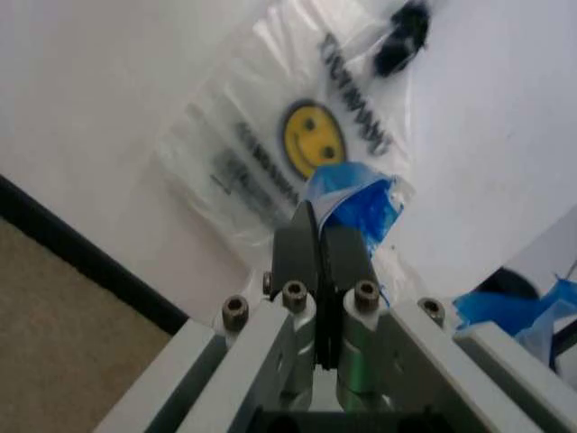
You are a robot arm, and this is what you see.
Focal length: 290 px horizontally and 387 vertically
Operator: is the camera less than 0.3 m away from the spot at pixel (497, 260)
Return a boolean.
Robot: False
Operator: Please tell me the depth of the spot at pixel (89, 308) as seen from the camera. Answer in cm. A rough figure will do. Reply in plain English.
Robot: The z-distance from the camera to the spot at pixel (89, 308) is 49 cm.
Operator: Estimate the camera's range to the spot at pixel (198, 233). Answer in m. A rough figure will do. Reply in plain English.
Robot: The z-distance from the camera to the spot at pixel (198, 233) is 0.52 m.
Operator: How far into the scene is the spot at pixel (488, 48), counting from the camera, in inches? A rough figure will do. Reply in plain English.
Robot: The distance between the lens and the spot at pixel (488, 48) is 19 in.
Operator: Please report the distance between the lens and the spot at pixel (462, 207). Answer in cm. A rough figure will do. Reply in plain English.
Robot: The distance from the camera to the spot at pixel (462, 207) is 60 cm.
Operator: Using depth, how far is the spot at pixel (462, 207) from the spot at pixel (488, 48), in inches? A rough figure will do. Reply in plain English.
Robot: The distance of the spot at pixel (462, 207) from the spot at pixel (488, 48) is about 9 in.
